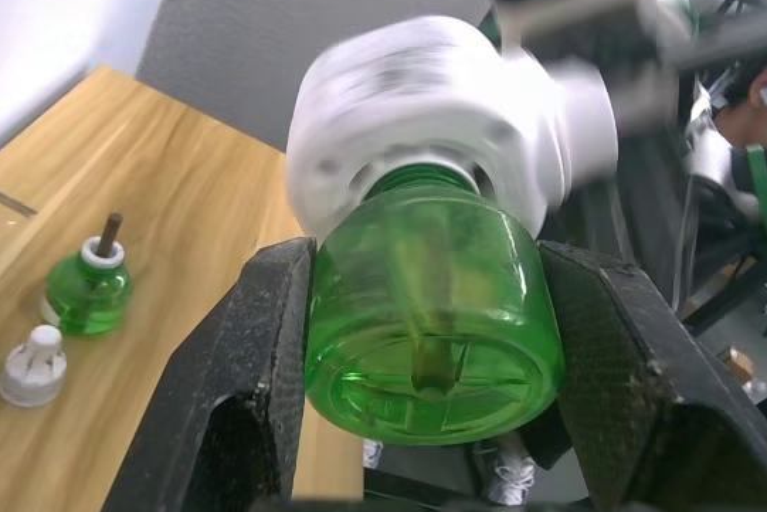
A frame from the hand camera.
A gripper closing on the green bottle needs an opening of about 37 millimeters.
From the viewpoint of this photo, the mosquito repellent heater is 112 millimeters away.
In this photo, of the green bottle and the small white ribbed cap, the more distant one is the small white ribbed cap.
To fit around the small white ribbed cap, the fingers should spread 21 millimeters.
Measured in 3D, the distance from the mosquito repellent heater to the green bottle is 49 millimeters.
